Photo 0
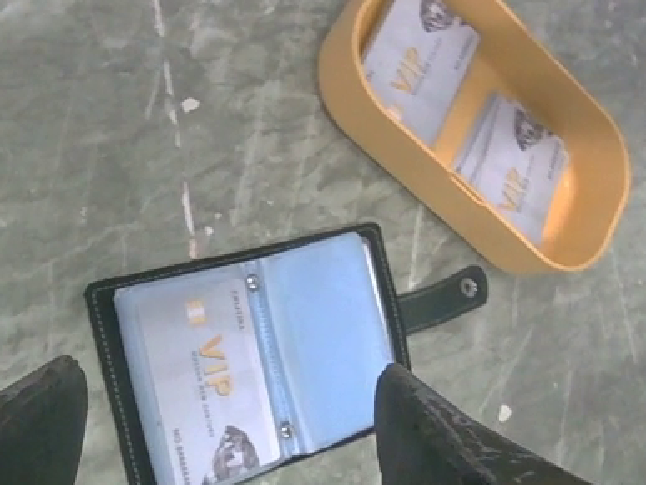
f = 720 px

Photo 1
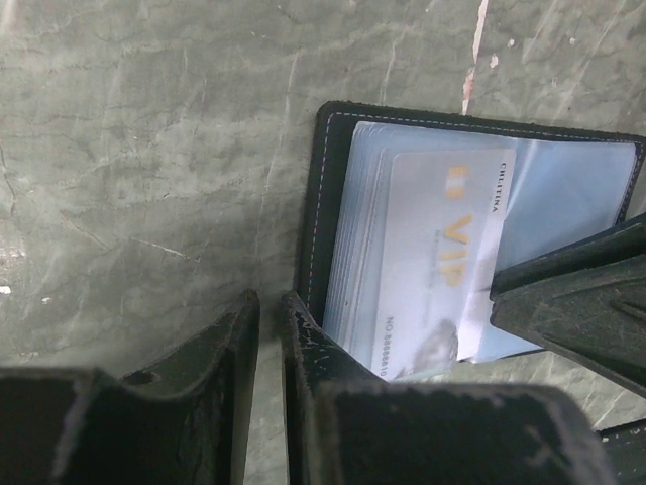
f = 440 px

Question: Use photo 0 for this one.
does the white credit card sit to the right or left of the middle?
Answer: Left

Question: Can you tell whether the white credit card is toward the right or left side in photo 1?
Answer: Right

